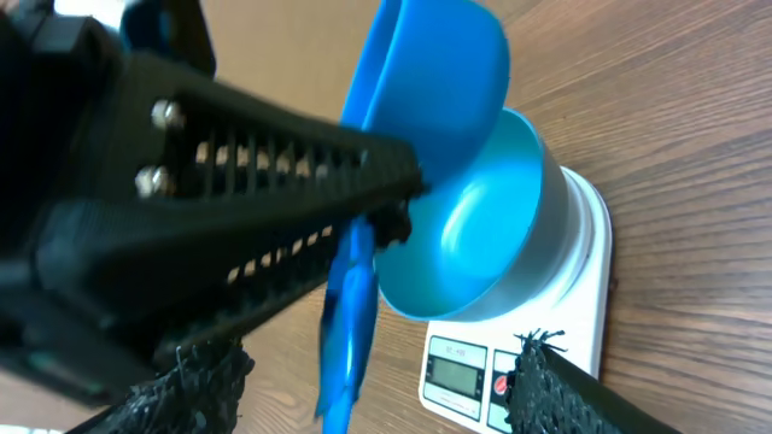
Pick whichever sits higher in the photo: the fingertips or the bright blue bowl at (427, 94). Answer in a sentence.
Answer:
In the photo, the bright blue bowl at (427, 94) appears higher than the fingertips.
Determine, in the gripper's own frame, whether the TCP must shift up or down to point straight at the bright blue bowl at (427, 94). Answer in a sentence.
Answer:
In the gripper frame, the vertical direction toward the bright blue bowl at (427, 94) is up.
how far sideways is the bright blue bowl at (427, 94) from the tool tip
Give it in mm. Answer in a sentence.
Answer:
The lateral shift required before the jaws line up with the bright blue bowl at (427, 94) is 13mm right.
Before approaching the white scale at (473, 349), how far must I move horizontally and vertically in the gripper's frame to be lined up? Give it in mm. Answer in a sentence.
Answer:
To line the gripper up with the white scale at (473, 349) in its own frame, it should move 73mm right and 159mm down.
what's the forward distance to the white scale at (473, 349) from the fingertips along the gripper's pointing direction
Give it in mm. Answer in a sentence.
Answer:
Only counting the approach direction, the white scale at (473, 349) is forward of the fingertip plane by 173mm.
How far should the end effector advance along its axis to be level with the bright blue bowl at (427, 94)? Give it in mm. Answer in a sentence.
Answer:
The bright blue bowl at (427, 94) lies ahead of the gripper tips, along the gripper axis, by 50mm.
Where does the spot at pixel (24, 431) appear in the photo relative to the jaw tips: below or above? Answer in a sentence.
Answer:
The spot at pixel (24, 431) appears below the jaw tips in the photo.
